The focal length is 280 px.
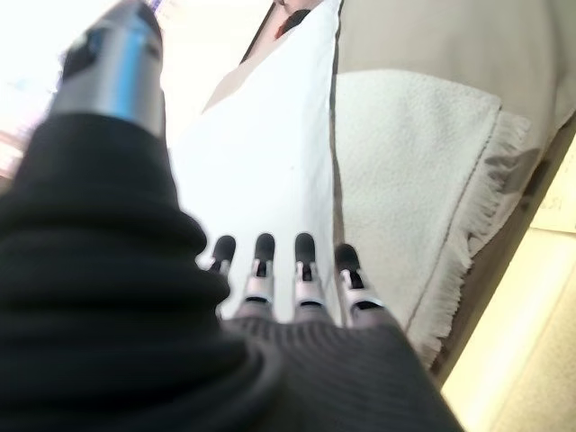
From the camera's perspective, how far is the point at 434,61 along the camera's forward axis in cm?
53.4

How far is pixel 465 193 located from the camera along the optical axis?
1.545 ft

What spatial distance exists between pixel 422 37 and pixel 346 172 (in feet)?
1.03

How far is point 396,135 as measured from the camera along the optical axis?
0.52 meters

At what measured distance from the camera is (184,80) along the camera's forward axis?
132.34 inches

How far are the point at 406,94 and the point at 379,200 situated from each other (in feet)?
0.70

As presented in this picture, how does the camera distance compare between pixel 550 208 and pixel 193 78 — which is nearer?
pixel 550 208

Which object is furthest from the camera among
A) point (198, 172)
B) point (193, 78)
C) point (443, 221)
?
point (193, 78)

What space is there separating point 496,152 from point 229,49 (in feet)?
11.95

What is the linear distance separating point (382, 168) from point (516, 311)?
0.40m

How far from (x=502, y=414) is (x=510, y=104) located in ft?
1.87

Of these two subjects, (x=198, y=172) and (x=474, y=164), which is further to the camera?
(x=198, y=172)

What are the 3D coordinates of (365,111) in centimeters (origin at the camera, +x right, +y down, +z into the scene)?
(20.3, -17.7, 56.9)

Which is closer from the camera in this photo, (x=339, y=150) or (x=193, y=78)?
(x=339, y=150)

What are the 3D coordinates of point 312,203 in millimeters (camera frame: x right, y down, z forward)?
(90, 10, 530)

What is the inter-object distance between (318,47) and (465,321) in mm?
712

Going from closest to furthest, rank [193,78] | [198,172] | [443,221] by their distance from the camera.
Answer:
[443,221] → [198,172] → [193,78]

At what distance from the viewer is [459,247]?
1.529 ft

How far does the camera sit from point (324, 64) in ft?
2.39

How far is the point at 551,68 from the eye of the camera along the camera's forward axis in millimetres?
462

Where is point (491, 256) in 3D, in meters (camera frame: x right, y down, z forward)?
(0.396, 0.102, 0.493)

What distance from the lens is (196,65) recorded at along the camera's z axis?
339.6 cm

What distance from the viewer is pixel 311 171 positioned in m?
0.56
